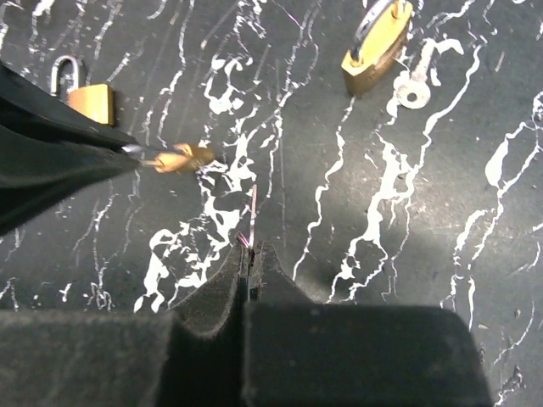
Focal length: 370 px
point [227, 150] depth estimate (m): 0.261
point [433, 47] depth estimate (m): 0.226
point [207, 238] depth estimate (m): 0.262
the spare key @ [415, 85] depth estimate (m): 0.228
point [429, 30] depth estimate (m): 0.227
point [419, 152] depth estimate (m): 0.226
